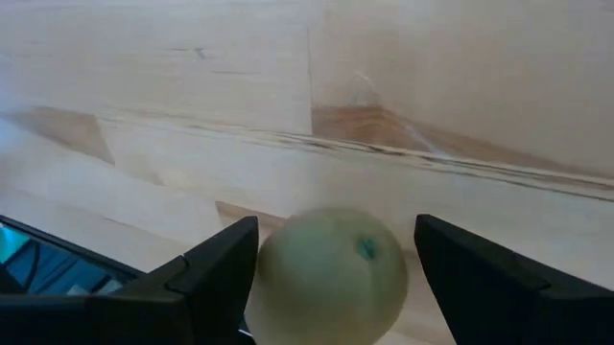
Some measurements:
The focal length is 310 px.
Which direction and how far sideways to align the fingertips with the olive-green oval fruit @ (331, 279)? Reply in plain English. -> The horizontal offset in the image from the tool tip to the olive-green oval fruit @ (331, 279) is 5 mm to the left.
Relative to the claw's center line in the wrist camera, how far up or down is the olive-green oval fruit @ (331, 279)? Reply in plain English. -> In the gripper's frame, the olive-green oval fruit @ (331, 279) sits relative to its pointing line, up or down, at 10 mm down.
